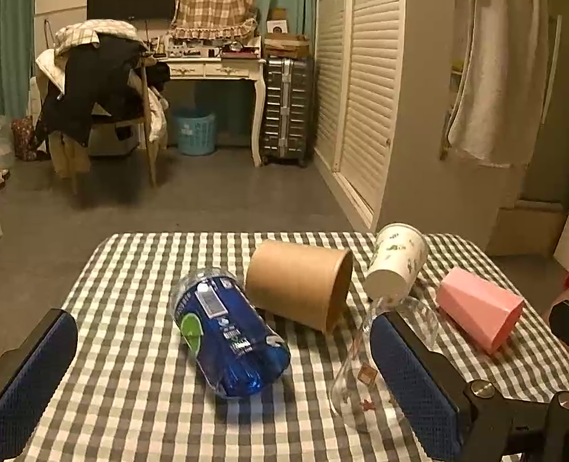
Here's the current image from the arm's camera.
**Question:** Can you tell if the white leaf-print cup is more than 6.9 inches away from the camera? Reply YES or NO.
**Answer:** YES

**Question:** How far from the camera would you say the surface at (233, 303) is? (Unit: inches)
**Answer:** 11.0 inches

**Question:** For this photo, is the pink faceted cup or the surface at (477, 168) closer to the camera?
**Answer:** the pink faceted cup

